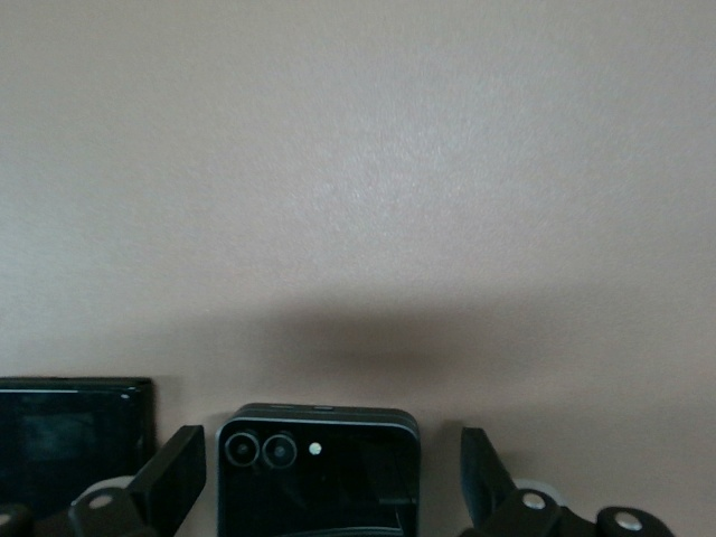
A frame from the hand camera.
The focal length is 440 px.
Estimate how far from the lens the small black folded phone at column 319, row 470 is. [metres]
0.15 metres

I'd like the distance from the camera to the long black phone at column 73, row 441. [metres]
0.16 metres

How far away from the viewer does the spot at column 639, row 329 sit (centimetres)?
16 centimetres

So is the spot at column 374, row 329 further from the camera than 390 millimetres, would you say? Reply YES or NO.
NO

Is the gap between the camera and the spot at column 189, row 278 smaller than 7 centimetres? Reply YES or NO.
NO

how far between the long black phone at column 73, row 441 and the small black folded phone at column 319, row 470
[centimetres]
9 centimetres

